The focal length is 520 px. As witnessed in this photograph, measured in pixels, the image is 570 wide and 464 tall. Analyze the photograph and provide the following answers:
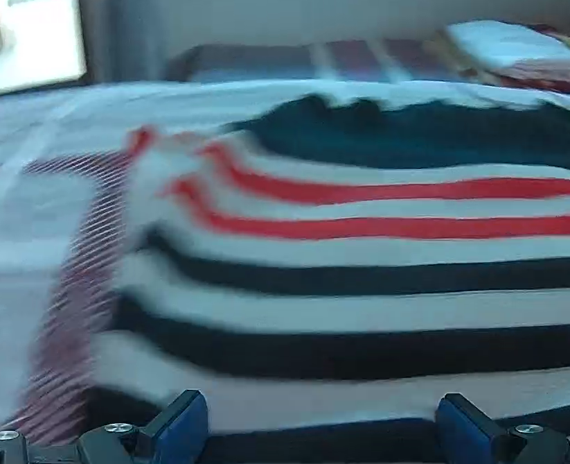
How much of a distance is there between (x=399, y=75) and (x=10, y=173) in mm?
1354

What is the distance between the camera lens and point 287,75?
4.858 ft

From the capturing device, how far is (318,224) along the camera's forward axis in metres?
0.261

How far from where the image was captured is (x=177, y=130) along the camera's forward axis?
0.362 meters

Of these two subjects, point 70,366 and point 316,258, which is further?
point 316,258

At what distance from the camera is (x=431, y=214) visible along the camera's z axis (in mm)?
266

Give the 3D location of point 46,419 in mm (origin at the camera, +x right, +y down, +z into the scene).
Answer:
(-91, 67, 170)

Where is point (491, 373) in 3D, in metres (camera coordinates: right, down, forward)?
(0.078, 0.053, 0.181)

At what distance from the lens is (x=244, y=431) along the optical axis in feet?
0.542

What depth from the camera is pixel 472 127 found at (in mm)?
356

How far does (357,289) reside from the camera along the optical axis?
22.1 cm

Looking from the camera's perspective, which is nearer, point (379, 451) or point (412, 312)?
point (379, 451)

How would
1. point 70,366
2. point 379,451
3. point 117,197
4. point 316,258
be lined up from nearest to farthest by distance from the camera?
point 379,451 → point 70,366 → point 316,258 → point 117,197

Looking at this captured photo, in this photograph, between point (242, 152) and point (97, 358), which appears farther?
point (242, 152)

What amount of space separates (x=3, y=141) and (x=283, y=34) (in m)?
1.587

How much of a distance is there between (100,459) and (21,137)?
0.357 metres

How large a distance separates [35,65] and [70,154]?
10.687 ft

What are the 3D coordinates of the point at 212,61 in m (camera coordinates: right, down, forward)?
(-0.242, -0.565, 1.642)

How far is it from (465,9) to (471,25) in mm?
308

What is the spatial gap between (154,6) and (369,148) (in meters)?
1.624

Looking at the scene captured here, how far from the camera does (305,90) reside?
423 mm

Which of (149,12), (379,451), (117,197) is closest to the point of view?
(379,451)

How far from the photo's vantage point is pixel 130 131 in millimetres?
367
